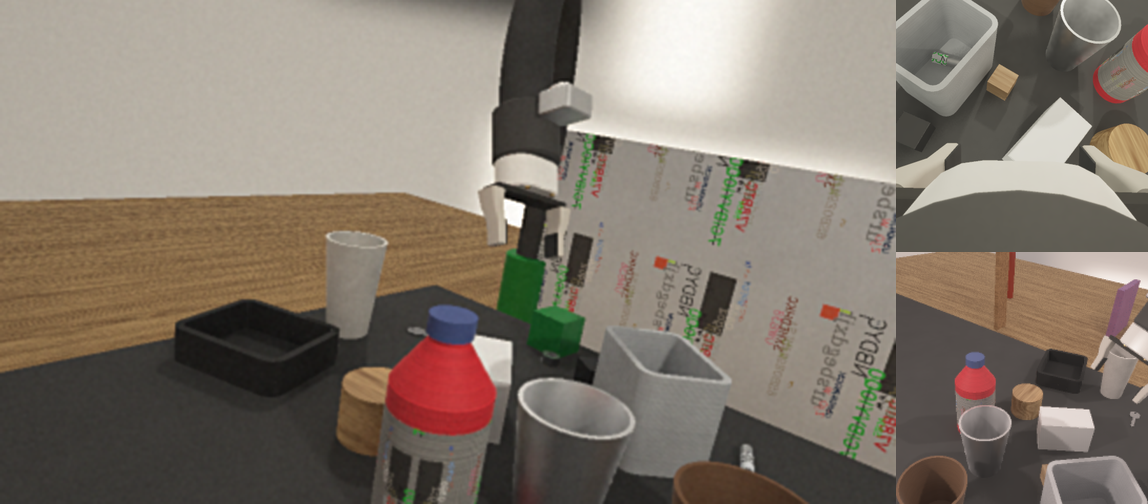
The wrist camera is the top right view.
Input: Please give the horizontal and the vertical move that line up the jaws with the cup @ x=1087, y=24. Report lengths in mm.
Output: 94 millimetres to the right and 119 millimetres up
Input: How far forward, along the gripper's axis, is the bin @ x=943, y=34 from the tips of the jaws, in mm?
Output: approx. 170 millimetres
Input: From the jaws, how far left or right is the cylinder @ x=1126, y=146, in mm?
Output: 127 millimetres to the right
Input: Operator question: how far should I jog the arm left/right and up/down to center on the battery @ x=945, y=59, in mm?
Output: 100 millimetres to the left and 68 millimetres up
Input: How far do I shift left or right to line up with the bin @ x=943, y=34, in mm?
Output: 104 millimetres to the left
